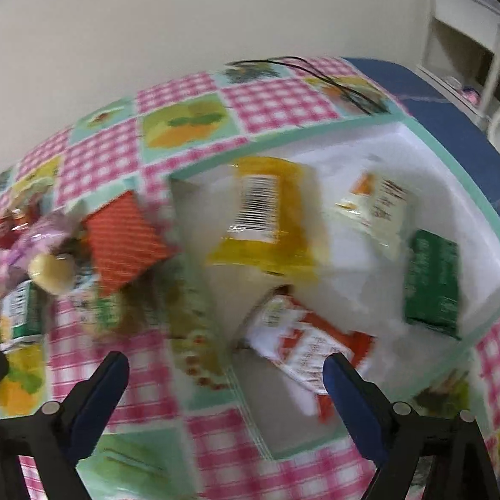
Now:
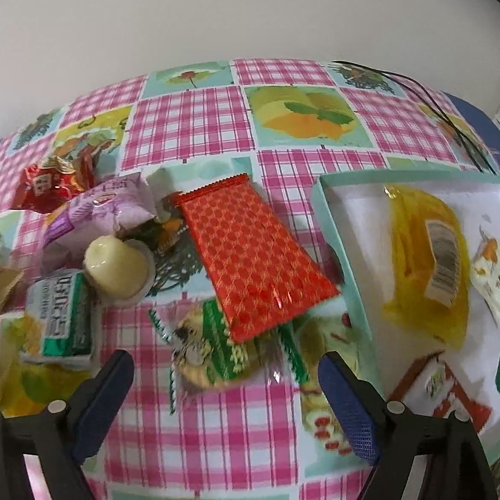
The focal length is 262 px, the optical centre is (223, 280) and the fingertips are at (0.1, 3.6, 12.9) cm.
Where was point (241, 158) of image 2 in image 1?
[130, 177]
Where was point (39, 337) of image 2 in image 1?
[9, 328]
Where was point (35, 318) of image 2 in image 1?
[6, 317]
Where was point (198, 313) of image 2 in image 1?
[93, 290]
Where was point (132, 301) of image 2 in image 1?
[64, 294]
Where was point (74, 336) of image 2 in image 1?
[29, 322]
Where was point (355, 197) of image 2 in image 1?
[212, 181]
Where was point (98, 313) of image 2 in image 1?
[47, 308]
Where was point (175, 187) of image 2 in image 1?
[89, 211]
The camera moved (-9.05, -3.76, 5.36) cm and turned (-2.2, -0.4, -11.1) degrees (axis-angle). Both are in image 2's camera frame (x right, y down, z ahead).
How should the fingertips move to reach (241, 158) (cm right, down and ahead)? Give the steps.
Match in image 1: (130, 177)
Lens distortion: too large to triangulate
Depth ≈ 20.2 cm
Right of the camera ≈ 1.5 cm
Down from the camera ≈ -10.2 cm
From the fingertips = (right, down, depth) - fingertips = (1.5, -10.2, 20.2) - (0.1, 3.6, 12.9) = (1.4, -13.8, 7.3) cm
Between the fingers? no
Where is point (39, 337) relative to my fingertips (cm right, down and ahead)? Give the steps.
Match in image 1: (9, 328)
Lens distortion: too large to triangulate
Depth ≈ 13.6 cm
Right of the camera ≈ -11.9 cm
Down from the camera ≈ 3.7 cm
From the fingertips = (right, down, depth) - fingertips = (-11.9, 3.7, 13.6) - (0.1, 3.6, 12.9) = (-12.0, 0.1, 0.7) cm
Between the fingers? no
